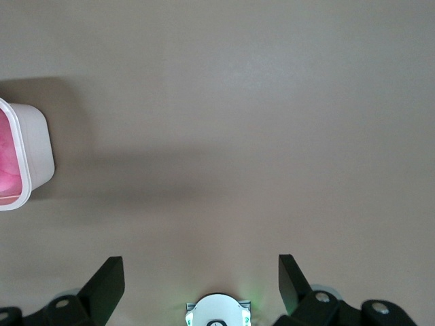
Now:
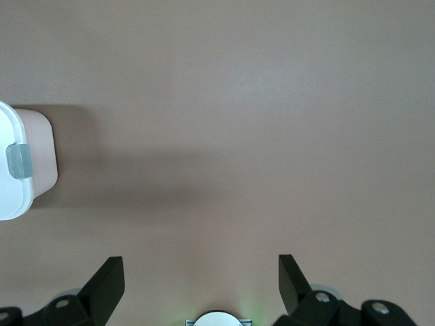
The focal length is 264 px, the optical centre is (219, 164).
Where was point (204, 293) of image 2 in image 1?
[204, 277]
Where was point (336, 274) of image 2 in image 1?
[331, 254]
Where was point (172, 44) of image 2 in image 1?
[161, 33]
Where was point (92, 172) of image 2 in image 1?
[88, 164]
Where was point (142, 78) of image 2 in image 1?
[132, 69]
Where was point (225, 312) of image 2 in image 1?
[225, 294]
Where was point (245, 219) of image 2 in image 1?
[240, 203]
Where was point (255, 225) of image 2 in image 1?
[251, 209]
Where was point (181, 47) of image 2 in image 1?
[170, 36]
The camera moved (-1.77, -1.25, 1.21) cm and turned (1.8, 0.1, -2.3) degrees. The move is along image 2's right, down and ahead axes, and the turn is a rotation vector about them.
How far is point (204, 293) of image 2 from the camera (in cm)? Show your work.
In image 1: (204, 277)
Lens distortion: small
Corrected for the turn = (204, 277) rotated by (-1.8, -0.1, 2.3) degrees = (199, 286)
Parallax in y = 286 − 293 = -7 px, too small to triangulate
Estimated depth ≈ 71.7 cm
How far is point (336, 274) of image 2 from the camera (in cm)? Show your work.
In image 1: (331, 254)
Lens distortion: small
Corrected for the turn = (331, 254) rotated by (-1.8, -0.1, 2.3) degrees = (328, 268)
Parallax in x = 328 − 336 = -8 px, too small to triangulate
Estimated depth ≈ 70.4 cm
